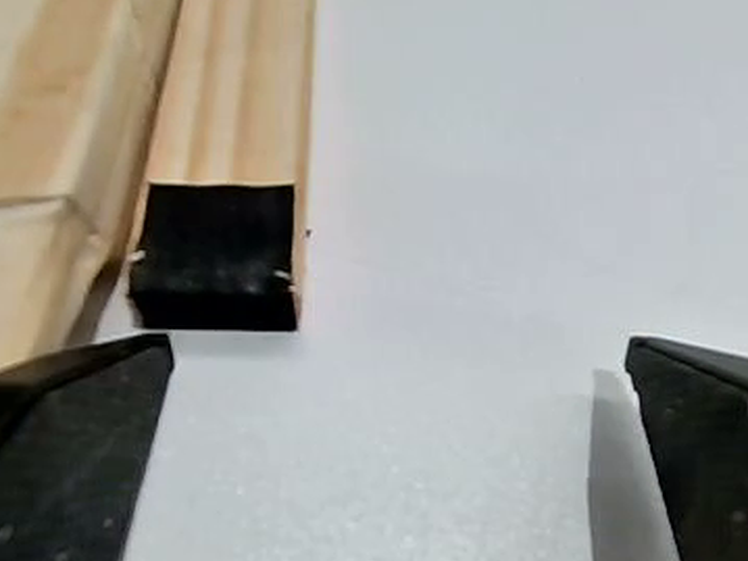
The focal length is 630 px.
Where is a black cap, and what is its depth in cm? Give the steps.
Position in the image: (219, 255)
Edges: (138, 256), (290, 259)
Size in the image = sqrt((290 - 138)^2 + (259 - 256)^2) = 152 px
True size: about 2.4 cm
Depth = focal length * true size / size in the image = 630 * 2.4 / 152 = 9.9 cm
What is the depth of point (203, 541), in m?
0.09
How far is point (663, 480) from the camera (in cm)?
9.0
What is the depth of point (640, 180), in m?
0.13
